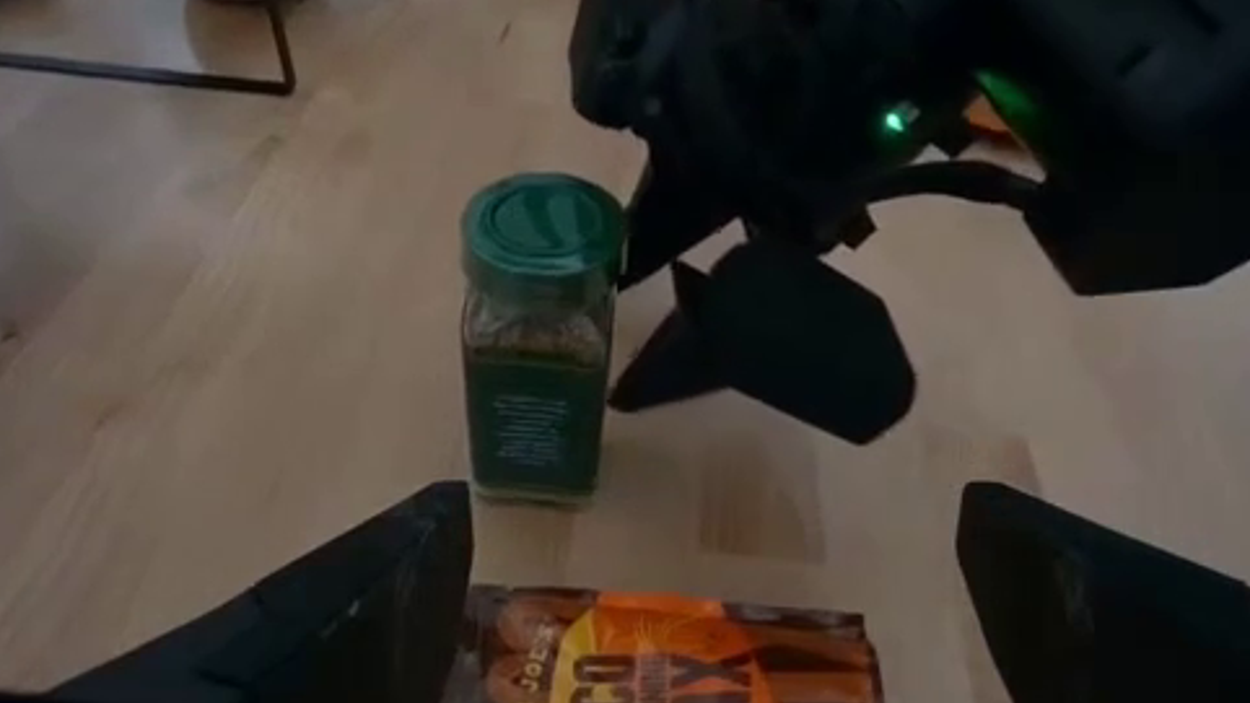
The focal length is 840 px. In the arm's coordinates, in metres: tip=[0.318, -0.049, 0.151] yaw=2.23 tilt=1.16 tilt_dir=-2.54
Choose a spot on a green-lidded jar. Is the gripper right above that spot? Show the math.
Green-lidded jar: pixel (543, 221)
Where the gripper would land: below the picture
Error right in the picture ≈ -0.033 m
Error up in the picture ≈ 0.118 m
Picture right, in the arm's axes = (cos(yaw), sin(yaw)) = (cos(2.23), sin(2.23)) = (-0.612, 0.790)
Picture up, in the arm's axes = (-sin(yaw), cos(yaw)) = (-0.790, -0.612)
Move = error right × picture right + error up × picture up = -0.033 × (-0.612, 0.790) + 0.118 × (-0.790, -0.612) = (-0.073, -0.098) m
New position = tip + move = (0.318, -0.049) + (-0.073, -0.098) = (0.245, -0.147) m
Distance to move = √((-0.073)² + (-0.098)²) = 0.122 m
Lined up (within 0.02 m)? 0.122 ≥ 0.02, so no
